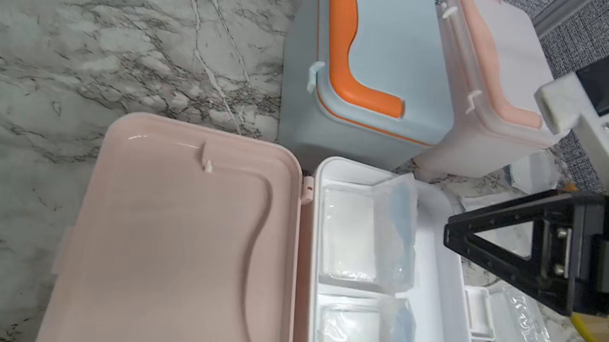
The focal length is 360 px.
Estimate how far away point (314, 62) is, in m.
0.36
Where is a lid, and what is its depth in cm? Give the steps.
Location: (174, 283)
Edge pixels: (60, 271), (291, 327)
Size in pixels = √((291 − 60)² + (327 − 271)²) = 238 px
Real size ≈ 16.2 cm
Depth = focal length × real size / size in pixels = 360 × 16.2 / 238 = 24.5 cm
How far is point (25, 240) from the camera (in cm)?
31.0
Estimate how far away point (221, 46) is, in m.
0.47
